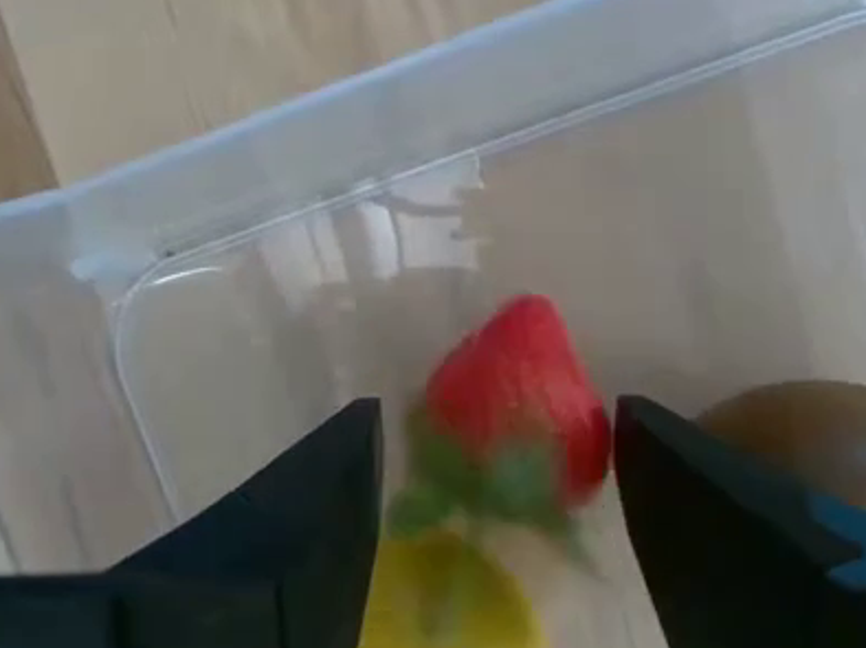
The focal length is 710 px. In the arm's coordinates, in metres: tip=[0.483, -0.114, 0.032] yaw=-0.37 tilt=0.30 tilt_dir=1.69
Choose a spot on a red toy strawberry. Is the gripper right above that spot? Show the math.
Red toy strawberry: pixel (517, 403)
Going straight down, the gripper lands at: (508, 425)
Error right in the image ≈ 0.002 m
Error up in the image ≈ 0.004 m
Image right, in the arm's axes = (cos(yaw), sin(yaw)) = (cos(-0.37), sin(-0.37)) = (0.932, -0.362)
Image up, in the arm's axes = (-sin(yaw), cos(yaw)) = (0.362, 0.932)
Move = error right × image right + error up × image up = 0.002 × (0.932, -0.362) + 0.004 × (0.362, 0.932) = (0.003, 0.003) m
New position = tip + move = (0.483, -0.114) + (0.003, 0.003) = (0.486, -0.111) m
Distance to move = √(0.003² + 0.003²) = 0.004 m
Lined up (within 0.02 m)? 0.004 < 0.02, so yes
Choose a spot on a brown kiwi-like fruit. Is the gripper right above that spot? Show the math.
Brown kiwi-like fruit: pixel (845, 447)
Going straight down, the gripper lands at: (508, 425)
Error right in the image ≈ 0.047 m
Error up in the image ≈ 0.000 m
Image right, in the arm's axes = (cos(yaw), sin(yaw)) = (cos(-0.37), sin(-0.37)) = (0.932, -0.362)
Image up, in the arm's axes = (-sin(yaw), cos(yaw)) = (0.362, 0.932)
Move = error right × image right + error up × image up = 0.047 × (0.932, -0.362) + 0.000 × (0.362, 0.932) = (0.044, -0.017) m
New position = tip + move = (0.483, -0.114) + (0.044, -0.017) = (0.527, -0.131) m
Distance to move = √(0.044² + (-0.017)²) = 0.047 m
Lined up (within 0.02 m)? 0.047 ≥ 0.02, so no
